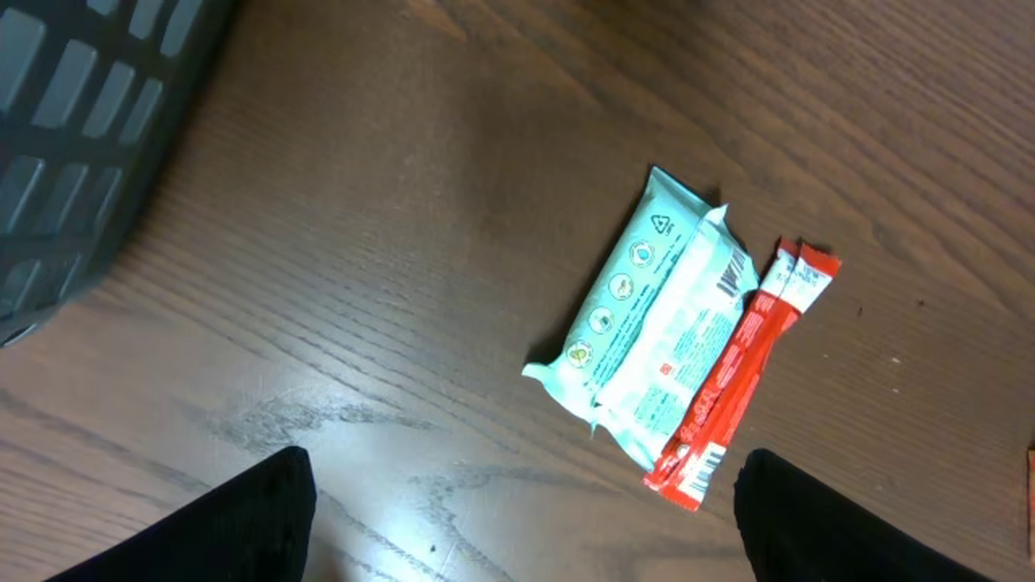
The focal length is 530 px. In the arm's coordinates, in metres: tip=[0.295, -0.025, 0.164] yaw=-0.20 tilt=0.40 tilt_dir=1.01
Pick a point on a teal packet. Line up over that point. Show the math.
Teal packet: at (663, 307)
Spot straight below the gripper: (468, 329)
Offset right in the image ≈ 0.092 m
Offset up in the image ≈ 0.014 m
Image right, in the arm's axes = (cos(yaw), sin(yaw)) = (cos(-0.20), sin(-0.20)) = (0.980, -0.199)
Image up, in the arm's axes = (-sin(yaw), cos(yaw)) = (0.199, 0.980)
Move = offset right · image right + offset up · image up = 0.092 · (0.980, -0.199) + 0.014 · (0.199, 0.980) = (0.093, -0.005) m
Target = tip + move = (0.295, -0.025) + (0.093, -0.005) = (0.388, -0.030) m
Length of the move = √(0.093² + (-0.005)²) = 0.093 m
Lined up before moving (within 0.02 m)? 0.093 ≥ 0.02, so no
